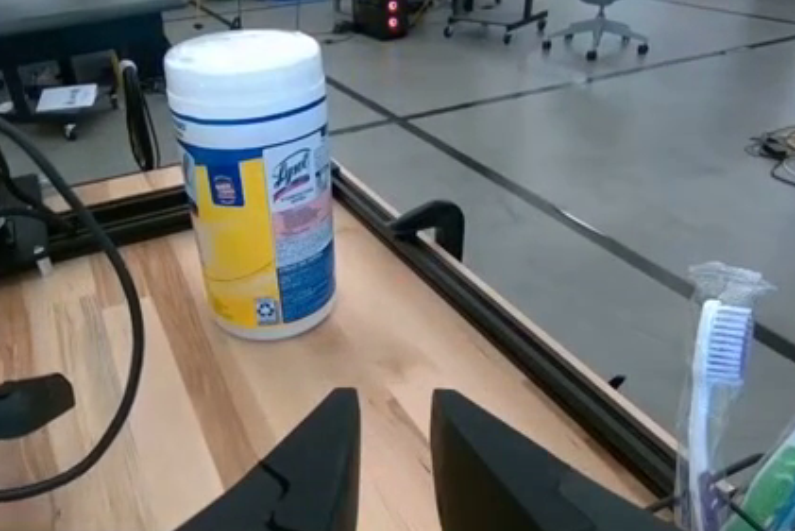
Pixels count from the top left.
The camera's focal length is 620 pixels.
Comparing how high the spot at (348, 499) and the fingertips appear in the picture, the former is lower.
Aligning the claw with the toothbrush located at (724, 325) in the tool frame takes 13.0 centimetres to the right and 2.8 centimetres down.
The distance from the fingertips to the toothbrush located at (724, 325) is 17.3 centimetres.
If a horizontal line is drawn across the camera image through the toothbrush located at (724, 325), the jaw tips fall below it.
